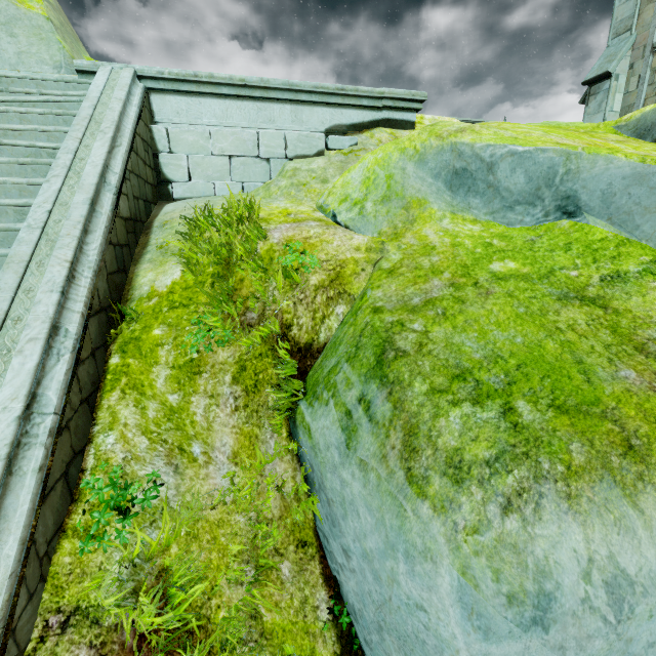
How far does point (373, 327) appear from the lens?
2832 millimetres

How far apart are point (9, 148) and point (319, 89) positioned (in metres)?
4.82

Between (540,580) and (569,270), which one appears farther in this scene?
(569,270)

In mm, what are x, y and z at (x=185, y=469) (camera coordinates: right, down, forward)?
(-1203, 1194, 2760)

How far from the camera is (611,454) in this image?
187 cm

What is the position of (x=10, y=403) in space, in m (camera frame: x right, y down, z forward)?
(-2.05, 0.49, 2.12)

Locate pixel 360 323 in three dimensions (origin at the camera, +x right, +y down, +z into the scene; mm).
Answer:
(293, -42, 2980)

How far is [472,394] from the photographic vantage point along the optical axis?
2.24m

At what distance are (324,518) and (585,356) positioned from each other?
2.35 meters

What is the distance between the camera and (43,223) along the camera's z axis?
3066mm

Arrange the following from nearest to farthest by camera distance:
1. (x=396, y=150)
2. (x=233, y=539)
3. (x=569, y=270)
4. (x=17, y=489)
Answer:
1. (x=17, y=489)
2. (x=233, y=539)
3. (x=569, y=270)
4. (x=396, y=150)

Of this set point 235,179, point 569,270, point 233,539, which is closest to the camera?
point 233,539

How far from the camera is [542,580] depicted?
1.68 m

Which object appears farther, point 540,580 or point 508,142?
point 508,142

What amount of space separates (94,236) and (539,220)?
4871mm

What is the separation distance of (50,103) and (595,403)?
7224 mm

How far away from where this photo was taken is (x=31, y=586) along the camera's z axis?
1.89 metres

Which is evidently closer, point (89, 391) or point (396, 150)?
point (89, 391)

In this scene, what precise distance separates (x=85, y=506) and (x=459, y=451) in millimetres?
2627

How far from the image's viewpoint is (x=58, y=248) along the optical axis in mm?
2916

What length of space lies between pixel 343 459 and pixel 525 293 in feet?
7.00

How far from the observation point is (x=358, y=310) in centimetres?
314

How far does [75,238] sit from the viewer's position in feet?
9.88
